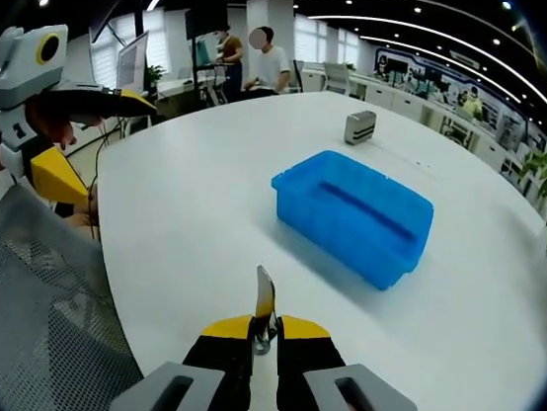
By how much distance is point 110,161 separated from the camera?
40.1 cm

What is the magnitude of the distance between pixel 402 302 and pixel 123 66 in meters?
1.081

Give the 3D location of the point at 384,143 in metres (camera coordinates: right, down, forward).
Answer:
(0.285, -0.160, 0.466)

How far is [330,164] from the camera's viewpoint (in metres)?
0.286

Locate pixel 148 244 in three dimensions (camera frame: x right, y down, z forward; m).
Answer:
(-0.151, 0.046, 0.217)

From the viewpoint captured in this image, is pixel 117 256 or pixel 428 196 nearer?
pixel 117 256

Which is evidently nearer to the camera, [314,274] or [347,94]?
[314,274]

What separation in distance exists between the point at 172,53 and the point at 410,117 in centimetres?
415.8

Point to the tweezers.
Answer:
(264,301)

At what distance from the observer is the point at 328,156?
281mm

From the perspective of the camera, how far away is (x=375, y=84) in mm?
2017

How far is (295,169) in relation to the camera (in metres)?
0.243

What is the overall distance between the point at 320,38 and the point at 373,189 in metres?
5.434

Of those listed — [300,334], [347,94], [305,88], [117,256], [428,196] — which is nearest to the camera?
[300,334]

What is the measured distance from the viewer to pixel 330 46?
13.102 feet

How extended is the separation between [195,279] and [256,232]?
0.087 meters

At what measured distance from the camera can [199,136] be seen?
46.6cm

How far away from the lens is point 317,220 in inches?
7.95
